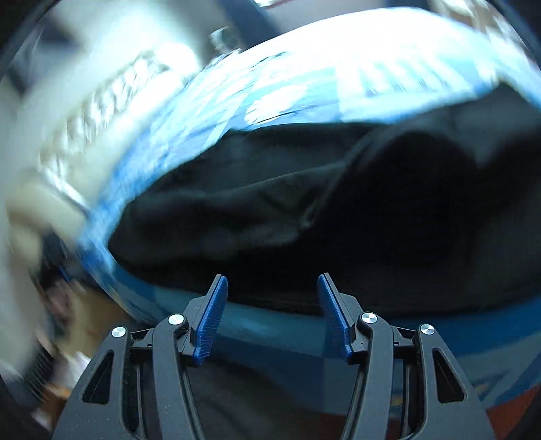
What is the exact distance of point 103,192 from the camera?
833 mm

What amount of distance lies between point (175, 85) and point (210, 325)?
5.812ft

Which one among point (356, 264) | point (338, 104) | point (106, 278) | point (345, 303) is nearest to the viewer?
point (345, 303)

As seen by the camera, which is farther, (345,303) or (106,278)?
(106,278)

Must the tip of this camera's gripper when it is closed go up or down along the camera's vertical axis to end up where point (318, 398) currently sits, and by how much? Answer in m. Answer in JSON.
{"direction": "down", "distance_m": 0.072}

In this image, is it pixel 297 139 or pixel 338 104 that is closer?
pixel 297 139

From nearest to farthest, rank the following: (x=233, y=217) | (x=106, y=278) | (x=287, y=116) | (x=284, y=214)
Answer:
(x=284, y=214) → (x=233, y=217) → (x=287, y=116) → (x=106, y=278)

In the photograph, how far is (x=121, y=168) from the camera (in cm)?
82.8

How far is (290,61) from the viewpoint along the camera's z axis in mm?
419

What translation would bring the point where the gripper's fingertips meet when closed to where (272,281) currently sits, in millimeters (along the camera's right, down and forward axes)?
(-2, 4, 20)

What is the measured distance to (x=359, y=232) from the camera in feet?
0.42

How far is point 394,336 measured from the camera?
0.06 metres

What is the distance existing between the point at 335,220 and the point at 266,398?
0.14 metres

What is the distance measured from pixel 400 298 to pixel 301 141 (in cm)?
16.5

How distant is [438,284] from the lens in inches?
3.61

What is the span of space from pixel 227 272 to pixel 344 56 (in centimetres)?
45.4

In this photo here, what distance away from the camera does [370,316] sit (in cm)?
7.2

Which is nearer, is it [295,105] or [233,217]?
[233,217]

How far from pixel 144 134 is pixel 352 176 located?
1.24 meters

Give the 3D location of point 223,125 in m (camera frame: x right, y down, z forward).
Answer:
(-0.096, -0.193, 0.352)

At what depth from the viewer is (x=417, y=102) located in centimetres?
16.1

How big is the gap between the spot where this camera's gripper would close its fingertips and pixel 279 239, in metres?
0.03

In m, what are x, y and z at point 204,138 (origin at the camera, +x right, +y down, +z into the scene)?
(-0.136, -0.174, 0.365)

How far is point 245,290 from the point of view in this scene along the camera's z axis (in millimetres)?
156

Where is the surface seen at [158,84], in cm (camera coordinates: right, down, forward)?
(-86.3, -106.7, 109.7)

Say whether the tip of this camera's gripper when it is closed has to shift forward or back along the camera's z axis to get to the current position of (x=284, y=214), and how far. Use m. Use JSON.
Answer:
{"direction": "forward", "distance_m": 0.030}

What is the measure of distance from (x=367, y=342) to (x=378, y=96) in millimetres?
260
